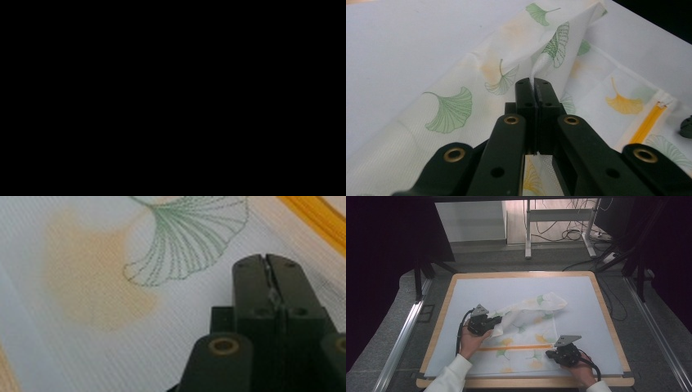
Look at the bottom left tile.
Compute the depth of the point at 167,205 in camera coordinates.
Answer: 13.1 centimeters.
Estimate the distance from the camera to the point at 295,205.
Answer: 11.8 centimeters.
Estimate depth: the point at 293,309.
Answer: 7.3 centimeters.
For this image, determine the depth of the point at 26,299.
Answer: 13.4 centimeters.
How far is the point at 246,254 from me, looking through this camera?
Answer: 11.7 centimeters.
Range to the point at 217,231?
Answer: 12.2 centimeters.
